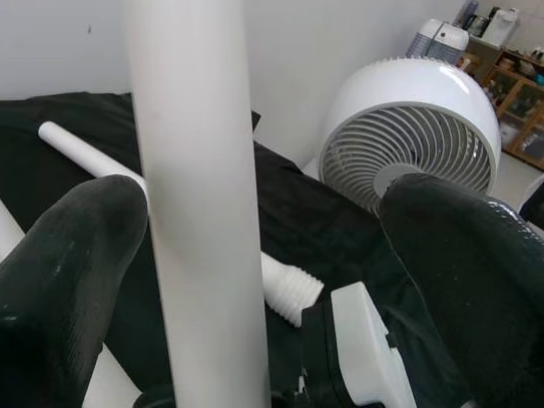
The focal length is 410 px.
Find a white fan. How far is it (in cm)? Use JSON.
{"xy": [405, 116], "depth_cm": 58.5}
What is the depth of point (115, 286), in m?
0.077
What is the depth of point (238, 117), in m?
0.103
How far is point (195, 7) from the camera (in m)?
0.094
